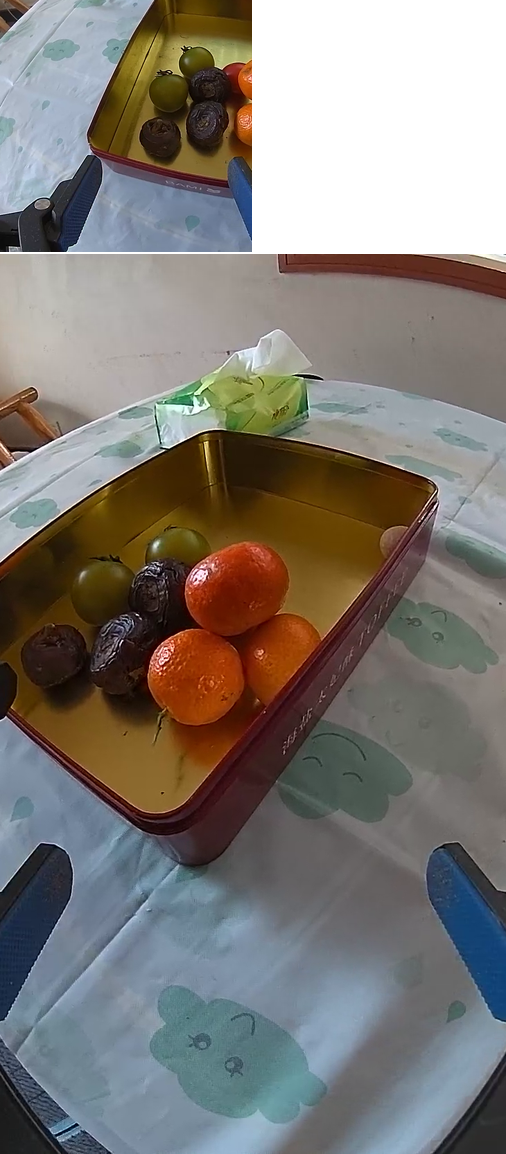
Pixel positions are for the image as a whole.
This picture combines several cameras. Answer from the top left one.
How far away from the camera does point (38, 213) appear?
7.5cm

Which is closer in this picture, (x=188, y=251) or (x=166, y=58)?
(x=188, y=251)

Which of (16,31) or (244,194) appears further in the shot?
(16,31)

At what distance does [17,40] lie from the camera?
14.49 inches

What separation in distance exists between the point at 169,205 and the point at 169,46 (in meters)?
0.185

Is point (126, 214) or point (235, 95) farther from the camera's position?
point (235, 95)

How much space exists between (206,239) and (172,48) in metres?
0.214

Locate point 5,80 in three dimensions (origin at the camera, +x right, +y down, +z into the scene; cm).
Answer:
(-19.8, -6.6, 32.0)

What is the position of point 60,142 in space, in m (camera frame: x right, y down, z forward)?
(-0.071, 0.018, 0.238)

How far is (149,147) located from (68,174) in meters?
0.087

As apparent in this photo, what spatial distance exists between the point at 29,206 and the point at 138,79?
7.70 inches

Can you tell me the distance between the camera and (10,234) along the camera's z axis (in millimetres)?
70

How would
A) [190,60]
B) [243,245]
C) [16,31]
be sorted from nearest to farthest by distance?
[243,245] → [190,60] → [16,31]

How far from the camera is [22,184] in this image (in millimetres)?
225

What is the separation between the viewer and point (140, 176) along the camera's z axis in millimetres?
193

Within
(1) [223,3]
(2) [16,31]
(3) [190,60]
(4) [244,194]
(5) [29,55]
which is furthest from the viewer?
(2) [16,31]

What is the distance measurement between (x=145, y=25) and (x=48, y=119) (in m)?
0.156

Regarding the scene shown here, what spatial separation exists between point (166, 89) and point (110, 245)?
149 millimetres

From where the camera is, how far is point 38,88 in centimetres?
28.7

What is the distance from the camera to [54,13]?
378 mm

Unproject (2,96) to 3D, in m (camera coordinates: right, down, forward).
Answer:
(-0.189, -0.038, 0.300)

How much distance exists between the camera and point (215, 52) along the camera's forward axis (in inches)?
9.46

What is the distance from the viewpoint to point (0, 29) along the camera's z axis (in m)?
0.677
